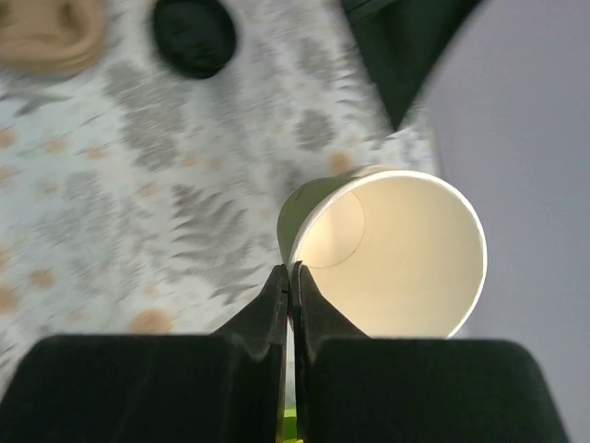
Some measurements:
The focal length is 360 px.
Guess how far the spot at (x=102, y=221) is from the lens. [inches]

14.9

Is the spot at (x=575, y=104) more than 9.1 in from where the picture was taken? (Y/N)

Y.

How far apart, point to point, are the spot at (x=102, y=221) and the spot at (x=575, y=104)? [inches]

21.5

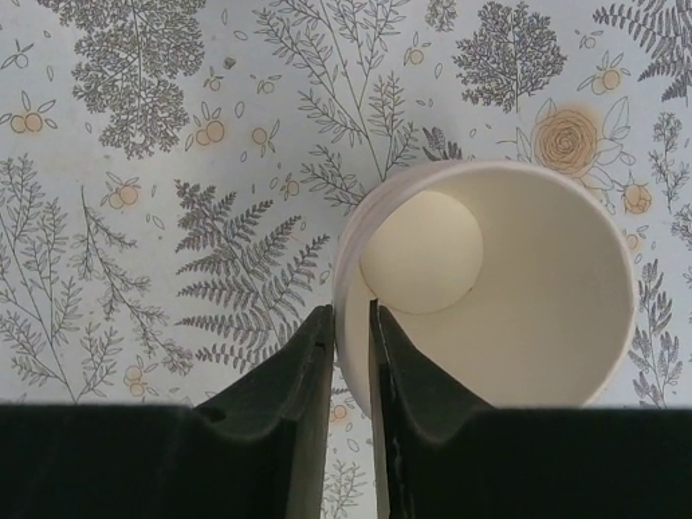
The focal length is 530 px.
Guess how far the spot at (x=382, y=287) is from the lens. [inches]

10.2

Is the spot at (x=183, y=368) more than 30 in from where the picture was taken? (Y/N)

N.

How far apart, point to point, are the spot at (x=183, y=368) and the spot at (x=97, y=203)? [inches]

4.2

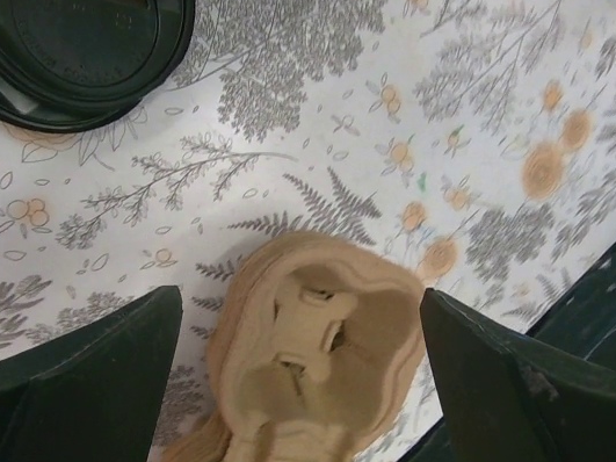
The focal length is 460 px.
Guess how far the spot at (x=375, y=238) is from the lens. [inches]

11.7

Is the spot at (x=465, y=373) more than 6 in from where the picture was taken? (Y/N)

N.

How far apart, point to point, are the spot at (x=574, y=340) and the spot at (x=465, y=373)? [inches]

14.2

